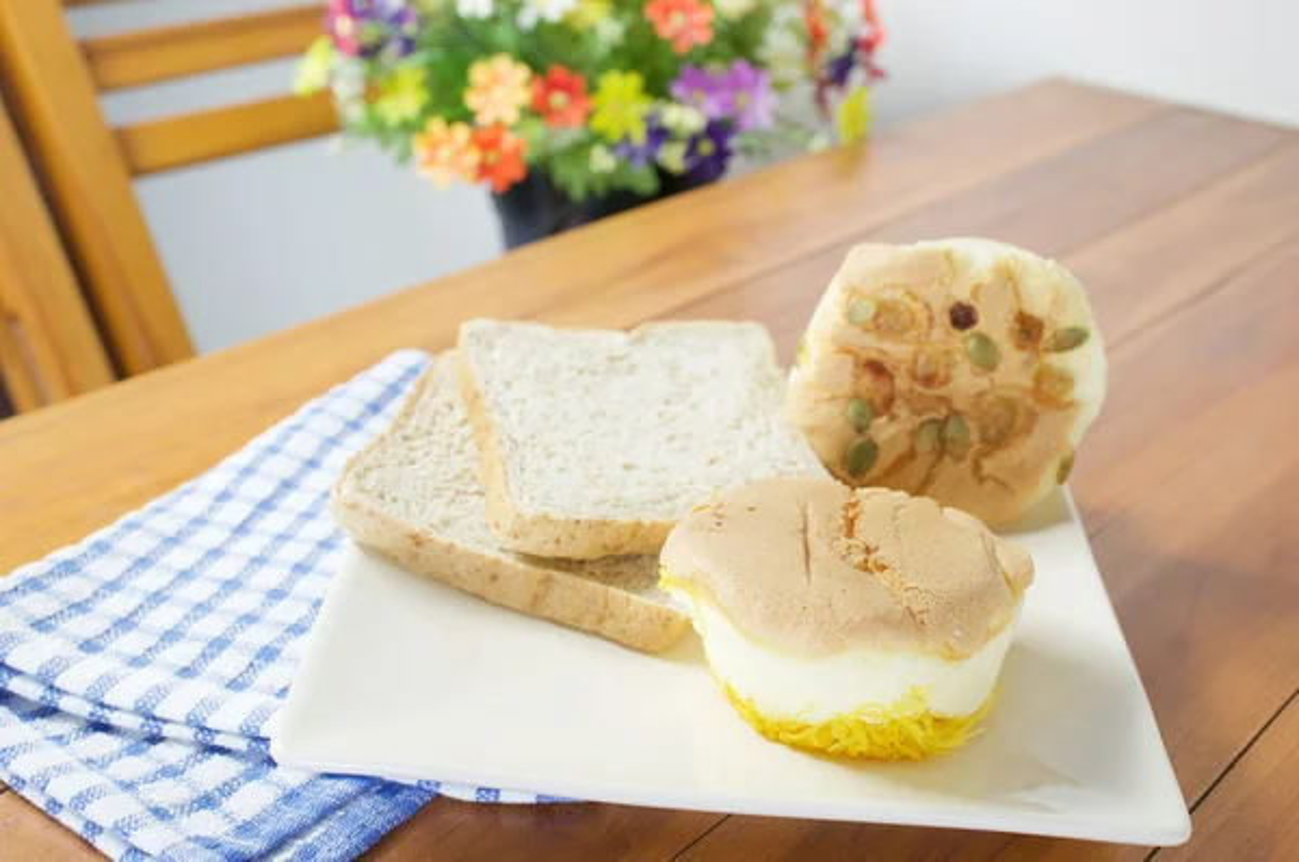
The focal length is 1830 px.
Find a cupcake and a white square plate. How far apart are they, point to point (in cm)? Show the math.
Cupcake: pixel (847, 614), depth: about 44.7 cm
White square plate: pixel (687, 735), depth: about 46.5 cm
Offset in the image plane: about 5.1 cm
Depth offset = 46.5 - 44.7 = 1.8 cm
Distance = sqrt(offset in the image plane^2 + depth offset^2) = sqrt(5.1^2 + 1.8^2) = 5.4 cm
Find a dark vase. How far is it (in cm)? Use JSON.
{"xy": [561, 213], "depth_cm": 92.5}
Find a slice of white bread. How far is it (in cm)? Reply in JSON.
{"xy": [622, 429], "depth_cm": 60.0}
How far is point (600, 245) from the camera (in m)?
0.80
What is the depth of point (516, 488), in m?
0.55
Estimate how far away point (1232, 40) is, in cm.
96.5
